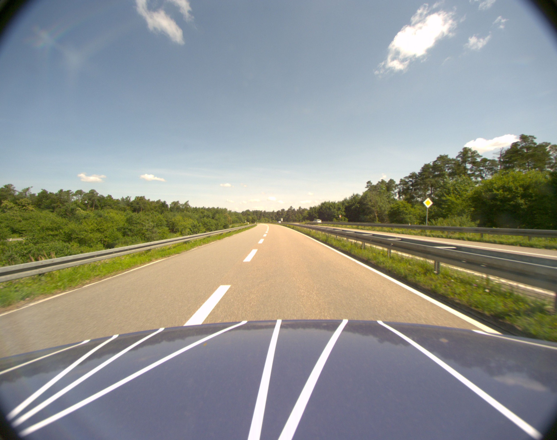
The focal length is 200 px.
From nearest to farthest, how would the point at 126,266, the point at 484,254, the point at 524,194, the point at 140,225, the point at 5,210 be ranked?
1. the point at 126,266
2. the point at 484,254
3. the point at 524,194
4. the point at 140,225
5. the point at 5,210

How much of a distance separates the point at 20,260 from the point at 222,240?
60.7 ft

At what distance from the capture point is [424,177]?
6309 cm

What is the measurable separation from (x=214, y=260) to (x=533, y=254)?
41.1 ft

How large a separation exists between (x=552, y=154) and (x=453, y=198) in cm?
3373

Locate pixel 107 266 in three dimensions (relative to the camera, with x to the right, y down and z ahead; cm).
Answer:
(-612, 158, 695)

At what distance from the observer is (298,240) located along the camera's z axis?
50.5ft

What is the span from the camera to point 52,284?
16.5ft

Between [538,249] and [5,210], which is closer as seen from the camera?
[538,249]

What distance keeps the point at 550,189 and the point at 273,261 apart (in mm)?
30452

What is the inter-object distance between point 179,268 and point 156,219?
65.2 metres

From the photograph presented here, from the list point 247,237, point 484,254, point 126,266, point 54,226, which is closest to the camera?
point 126,266

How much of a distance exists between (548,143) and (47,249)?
294 feet

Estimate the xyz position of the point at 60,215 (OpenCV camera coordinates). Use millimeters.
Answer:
(-44750, -1321, 39965)

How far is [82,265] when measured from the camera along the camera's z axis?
18.6 feet

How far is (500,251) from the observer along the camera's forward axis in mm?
8292

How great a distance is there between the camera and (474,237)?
1113 centimetres

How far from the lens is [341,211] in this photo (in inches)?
2702

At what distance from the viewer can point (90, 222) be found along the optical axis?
42.7 m

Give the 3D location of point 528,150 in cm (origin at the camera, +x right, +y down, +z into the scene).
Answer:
(4730, -1357, 3719)

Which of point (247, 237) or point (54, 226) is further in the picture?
point (54, 226)

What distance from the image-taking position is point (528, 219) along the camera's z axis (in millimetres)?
21924

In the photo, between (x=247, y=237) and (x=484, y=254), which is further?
(x=247, y=237)
